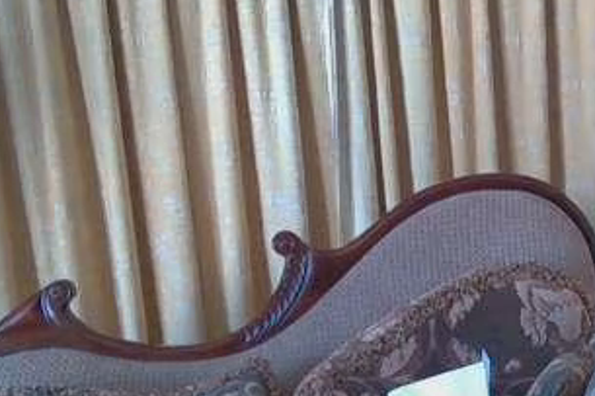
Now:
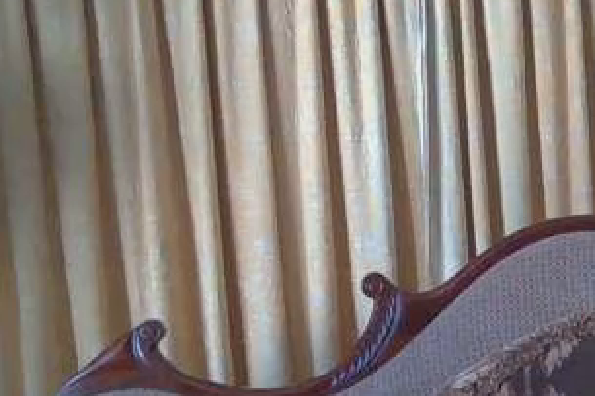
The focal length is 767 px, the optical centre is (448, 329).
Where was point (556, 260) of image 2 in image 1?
[460, 218]
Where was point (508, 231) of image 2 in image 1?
[416, 188]
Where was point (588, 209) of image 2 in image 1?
[493, 168]
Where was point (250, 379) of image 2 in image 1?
[164, 335]
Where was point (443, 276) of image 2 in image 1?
[354, 233]
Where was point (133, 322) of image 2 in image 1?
[41, 282]
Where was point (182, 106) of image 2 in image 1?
[83, 60]
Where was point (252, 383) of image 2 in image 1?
[166, 340]
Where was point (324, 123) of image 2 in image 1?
[232, 80]
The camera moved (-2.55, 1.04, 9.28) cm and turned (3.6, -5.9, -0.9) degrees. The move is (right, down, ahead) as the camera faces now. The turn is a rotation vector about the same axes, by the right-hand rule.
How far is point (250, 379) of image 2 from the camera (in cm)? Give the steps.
Same point in image 1: (164, 335)
Lens distortion: small
With the camera's turn undone = (164, 335) rotated by (-3.6, 5.9, 0.9) degrees = (250, 379)
Disparity in x = 250 − 250 = 0 px, too small to triangulate
Depth by eye ≈ 241.5 cm
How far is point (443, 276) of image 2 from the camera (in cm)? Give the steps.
Same point in image 1: (354, 233)
Lens distortion: small
With the camera's turn undone = (354, 233) rotated by (-3.6, 5.9, 0.9) degrees = (435, 281)
Disparity in x = 435 − 443 = -8 px, too small to triangulate
Depth by eye ≈ 236.5 cm
